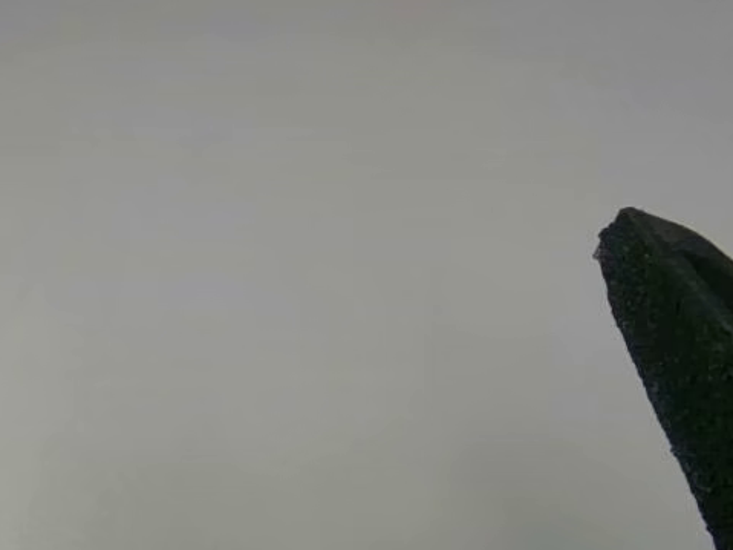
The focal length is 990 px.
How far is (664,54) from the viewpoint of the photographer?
44.0cm

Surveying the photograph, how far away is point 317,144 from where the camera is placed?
1.215ft

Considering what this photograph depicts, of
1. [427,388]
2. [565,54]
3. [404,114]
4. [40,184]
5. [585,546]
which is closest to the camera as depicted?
[585,546]

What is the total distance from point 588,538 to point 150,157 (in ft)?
0.646

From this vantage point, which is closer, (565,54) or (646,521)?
(646,521)

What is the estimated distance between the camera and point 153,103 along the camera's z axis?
0.384 meters

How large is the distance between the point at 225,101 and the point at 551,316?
0.155 meters

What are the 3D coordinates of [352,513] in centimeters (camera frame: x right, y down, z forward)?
(-0.5, 6.0, 25.2)

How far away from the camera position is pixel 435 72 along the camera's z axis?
16.35 inches

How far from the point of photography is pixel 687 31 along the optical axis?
45.6 centimetres

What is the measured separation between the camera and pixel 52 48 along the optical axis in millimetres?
410

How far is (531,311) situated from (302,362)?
0.073 m

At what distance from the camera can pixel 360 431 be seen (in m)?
0.272

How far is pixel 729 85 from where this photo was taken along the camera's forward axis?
42.4cm

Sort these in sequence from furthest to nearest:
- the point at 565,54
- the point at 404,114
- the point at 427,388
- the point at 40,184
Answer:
the point at 565,54
the point at 404,114
the point at 40,184
the point at 427,388

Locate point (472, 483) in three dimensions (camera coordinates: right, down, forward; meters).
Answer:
(0.025, 0.053, 0.264)

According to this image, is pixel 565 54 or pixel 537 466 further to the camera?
pixel 565 54

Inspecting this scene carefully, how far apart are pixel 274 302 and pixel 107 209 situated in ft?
0.237

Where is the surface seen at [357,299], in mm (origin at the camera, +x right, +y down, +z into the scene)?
(-4, 7, 310)

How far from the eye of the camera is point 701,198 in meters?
0.364

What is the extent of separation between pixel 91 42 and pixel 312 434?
0.760 feet

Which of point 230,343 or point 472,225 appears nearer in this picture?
point 230,343

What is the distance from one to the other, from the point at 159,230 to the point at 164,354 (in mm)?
57
